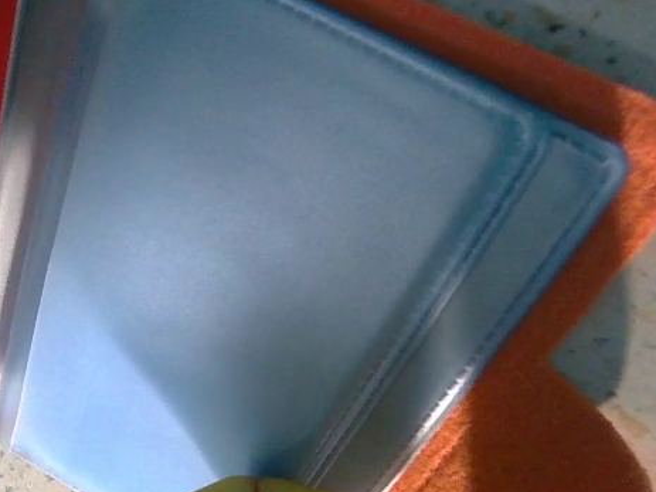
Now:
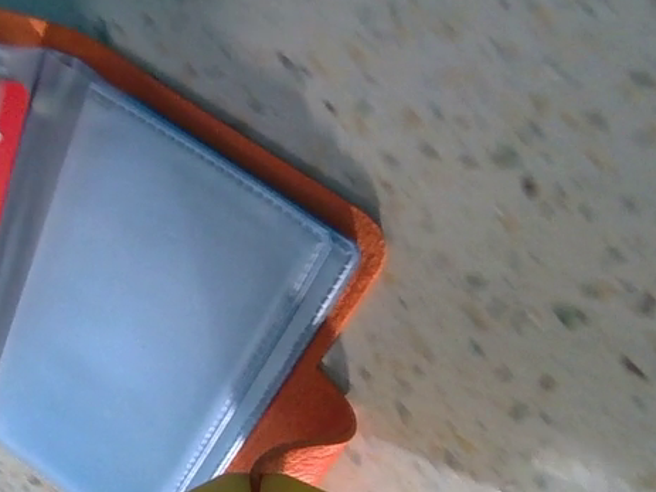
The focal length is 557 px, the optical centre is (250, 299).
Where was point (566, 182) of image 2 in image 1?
out of view
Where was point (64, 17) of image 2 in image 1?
out of view
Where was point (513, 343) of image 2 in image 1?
out of view
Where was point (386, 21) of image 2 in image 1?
out of view
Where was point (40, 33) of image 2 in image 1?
out of view
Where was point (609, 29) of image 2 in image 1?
out of view
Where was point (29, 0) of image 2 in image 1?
out of view
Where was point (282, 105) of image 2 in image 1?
out of view
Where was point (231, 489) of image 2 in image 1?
on the gripper
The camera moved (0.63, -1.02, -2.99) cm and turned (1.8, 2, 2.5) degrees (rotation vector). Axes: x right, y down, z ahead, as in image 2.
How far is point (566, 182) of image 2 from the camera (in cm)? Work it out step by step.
Same point in image 1: out of view, so can't triangulate
Depth by eye ≈ 8.1 cm
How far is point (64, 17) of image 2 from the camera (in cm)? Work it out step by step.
Same point in image 1: out of view, so can't triangulate
Depth by eye ≈ 11.0 cm
